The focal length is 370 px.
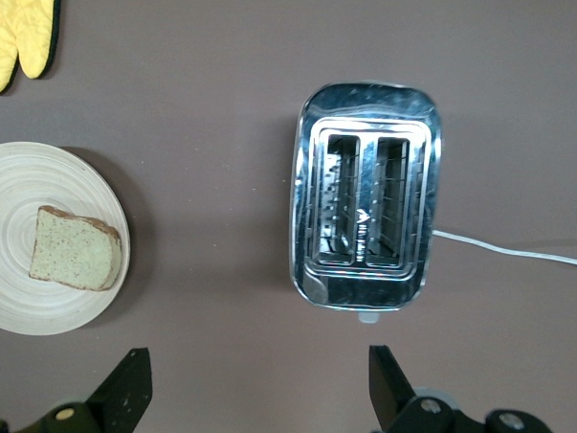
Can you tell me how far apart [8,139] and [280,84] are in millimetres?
446

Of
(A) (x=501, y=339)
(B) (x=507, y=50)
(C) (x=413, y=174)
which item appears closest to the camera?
(C) (x=413, y=174)

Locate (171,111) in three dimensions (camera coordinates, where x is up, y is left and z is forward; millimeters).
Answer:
(161, 180, 568)

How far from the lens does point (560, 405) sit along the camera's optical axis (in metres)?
0.60

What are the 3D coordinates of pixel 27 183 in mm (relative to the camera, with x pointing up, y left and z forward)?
(52, 408, 569)

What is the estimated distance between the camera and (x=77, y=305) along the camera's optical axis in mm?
591

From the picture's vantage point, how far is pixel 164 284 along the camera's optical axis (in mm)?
602

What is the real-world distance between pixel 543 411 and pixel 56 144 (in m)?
0.90

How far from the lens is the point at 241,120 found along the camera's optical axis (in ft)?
1.85

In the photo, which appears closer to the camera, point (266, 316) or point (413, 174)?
point (413, 174)

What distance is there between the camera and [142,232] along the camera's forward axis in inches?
23.41

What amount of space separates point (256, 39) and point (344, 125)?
0.26 metres

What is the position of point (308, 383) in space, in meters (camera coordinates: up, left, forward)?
(-0.277, -0.033, 0.610)

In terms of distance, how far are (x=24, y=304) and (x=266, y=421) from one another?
17.66 inches

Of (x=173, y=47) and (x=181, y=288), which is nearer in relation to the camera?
(x=173, y=47)

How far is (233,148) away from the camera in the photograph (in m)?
0.57

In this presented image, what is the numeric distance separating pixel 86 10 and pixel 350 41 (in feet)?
1.32

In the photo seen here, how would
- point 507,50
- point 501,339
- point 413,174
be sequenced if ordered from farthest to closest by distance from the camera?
point 501,339, point 507,50, point 413,174

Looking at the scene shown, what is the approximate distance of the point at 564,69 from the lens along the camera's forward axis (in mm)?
537

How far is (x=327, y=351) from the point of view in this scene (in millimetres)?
603

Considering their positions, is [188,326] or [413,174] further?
[188,326]

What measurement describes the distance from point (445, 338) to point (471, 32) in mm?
467

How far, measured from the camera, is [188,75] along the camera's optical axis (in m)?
0.56
